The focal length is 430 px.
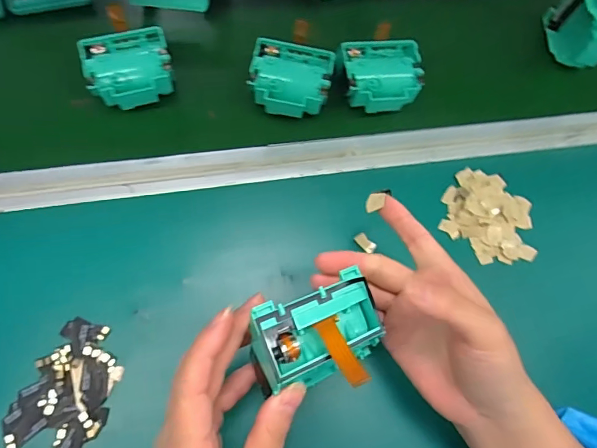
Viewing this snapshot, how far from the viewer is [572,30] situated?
1.509 feet

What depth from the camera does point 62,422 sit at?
1.047 feet

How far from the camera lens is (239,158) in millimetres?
407

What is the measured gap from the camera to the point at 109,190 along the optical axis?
1.261 ft

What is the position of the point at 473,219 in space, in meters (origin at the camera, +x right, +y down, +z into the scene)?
(0.162, -0.004, 0.400)

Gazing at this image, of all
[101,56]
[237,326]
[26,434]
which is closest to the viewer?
[237,326]

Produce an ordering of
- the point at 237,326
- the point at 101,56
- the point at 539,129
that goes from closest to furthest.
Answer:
1. the point at 237,326
2. the point at 101,56
3. the point at 539,129

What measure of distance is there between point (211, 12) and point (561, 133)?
15.35 inches

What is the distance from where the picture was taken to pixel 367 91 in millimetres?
404

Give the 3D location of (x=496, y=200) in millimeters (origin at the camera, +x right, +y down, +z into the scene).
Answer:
(189, -23, 412)

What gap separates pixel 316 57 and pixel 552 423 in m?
0.349

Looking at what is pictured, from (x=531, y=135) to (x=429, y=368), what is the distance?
0.285 m

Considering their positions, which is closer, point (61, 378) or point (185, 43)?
point (61, 378)

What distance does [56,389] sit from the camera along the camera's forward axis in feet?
1.064

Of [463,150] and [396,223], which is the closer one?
[396,223]

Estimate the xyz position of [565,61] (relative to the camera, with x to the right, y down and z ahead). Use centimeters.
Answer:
(28.8, -17.6, 46.7)

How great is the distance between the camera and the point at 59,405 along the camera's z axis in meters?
0.321

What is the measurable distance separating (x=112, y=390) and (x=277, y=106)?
0.276m

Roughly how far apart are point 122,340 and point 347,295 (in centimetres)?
19.6

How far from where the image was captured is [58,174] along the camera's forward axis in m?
0.395

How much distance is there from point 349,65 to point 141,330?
30.1 centimetres

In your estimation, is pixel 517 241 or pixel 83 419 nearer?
pixel 83 419

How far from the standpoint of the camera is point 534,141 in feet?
1.454
